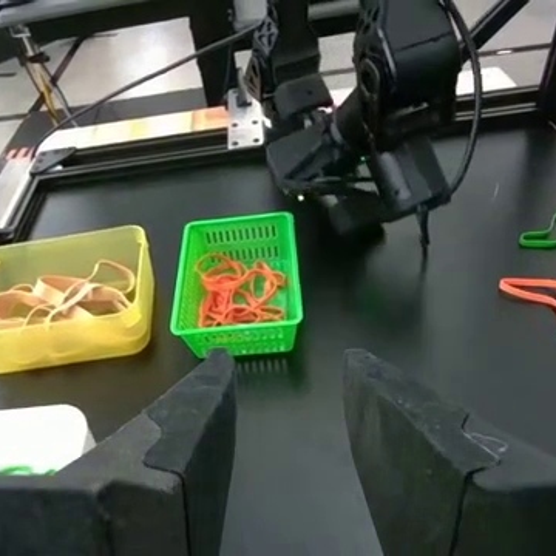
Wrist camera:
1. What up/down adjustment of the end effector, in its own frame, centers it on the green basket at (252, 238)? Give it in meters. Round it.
down 0.08 meters
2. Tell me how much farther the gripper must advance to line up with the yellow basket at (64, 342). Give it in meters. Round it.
0.32 meters
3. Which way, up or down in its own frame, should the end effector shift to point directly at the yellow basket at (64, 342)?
down
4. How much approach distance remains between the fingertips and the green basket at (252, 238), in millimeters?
425 millimeters
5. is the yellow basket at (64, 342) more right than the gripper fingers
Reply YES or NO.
NO
